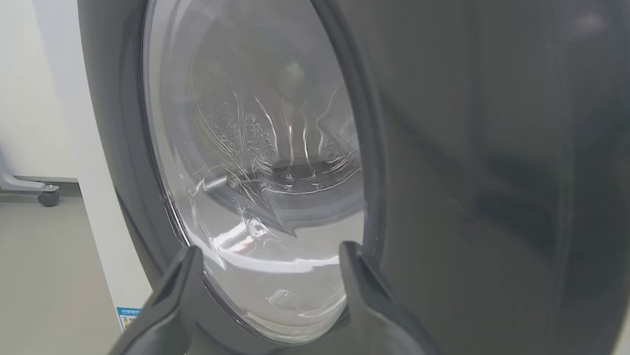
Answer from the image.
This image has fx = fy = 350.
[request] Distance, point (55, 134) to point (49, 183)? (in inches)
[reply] 7.2 inches
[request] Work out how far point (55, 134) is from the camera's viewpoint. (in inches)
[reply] 38.5 inches
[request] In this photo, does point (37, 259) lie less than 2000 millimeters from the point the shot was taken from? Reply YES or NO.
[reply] YES
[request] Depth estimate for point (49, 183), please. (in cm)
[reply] 104.6 centimeters
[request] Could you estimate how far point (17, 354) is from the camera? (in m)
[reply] 0.564 meters
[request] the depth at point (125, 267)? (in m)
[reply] 0.513 meters
